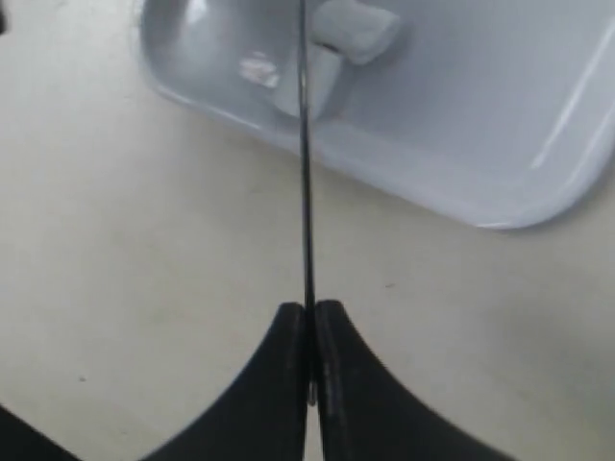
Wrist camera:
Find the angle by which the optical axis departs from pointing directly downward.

23 degrees

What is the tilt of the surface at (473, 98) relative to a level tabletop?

2 degrees

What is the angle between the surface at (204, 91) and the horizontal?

23 degrees

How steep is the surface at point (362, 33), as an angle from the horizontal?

12 degrees

